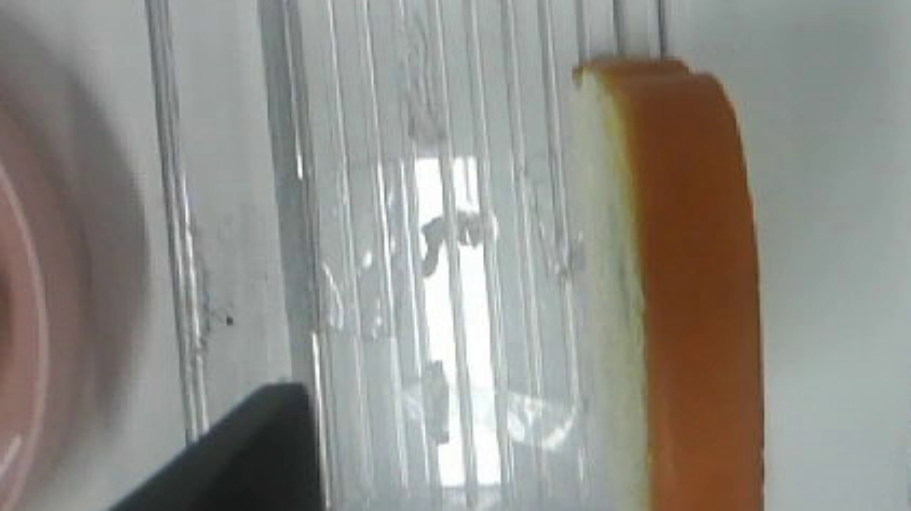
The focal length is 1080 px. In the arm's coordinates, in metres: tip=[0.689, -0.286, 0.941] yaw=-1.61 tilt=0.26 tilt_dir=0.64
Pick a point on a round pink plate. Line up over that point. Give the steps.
Round pink plate: at (46, 328)
Where the gripper would land: (648, 288)
Gap right in the picture ≈ -0.175 m
Gap up in the picture ≈ -0.047 m
Picture right, in the arm's axes = (cos(yaw), sin(yaw)) = (cos(-1.61), sin(-1.61)) = (-0.039, -0.999)
Picture up, in the arm's axes = (-sin(yaw), cos(yaw)) = (0.999, -0.039)
Move = gap right × picture right + gap up × picture up = -0.175 × (-0.039, -0.999) + (-0.047) × (0.999, -0.039) = (-0.040, 0.177) m
New position = tip + move = (0.689, -0.286) + (-0.040, 0.177) = (0.649, -0.109) m
Distance to move = √((-0.040)² + 0.177²) = 0.181 m
Lined up before moving (within 0.02 m)? 0.181 ≥ 0.02, so no
